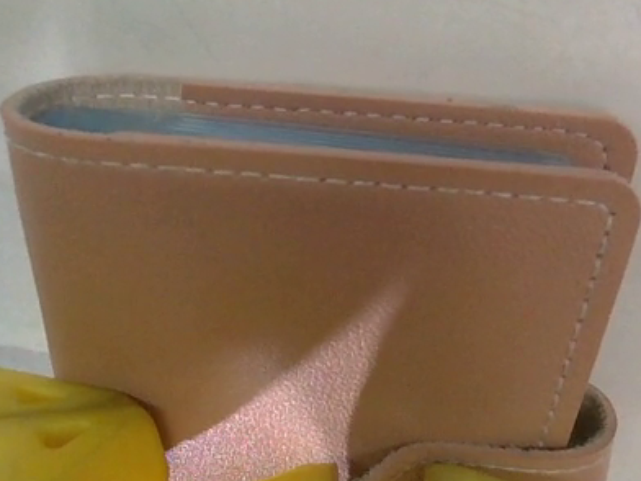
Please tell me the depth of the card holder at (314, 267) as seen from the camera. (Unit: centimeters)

8

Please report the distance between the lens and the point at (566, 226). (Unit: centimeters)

7

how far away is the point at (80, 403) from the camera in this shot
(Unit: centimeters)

9

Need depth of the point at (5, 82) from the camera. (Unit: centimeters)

9

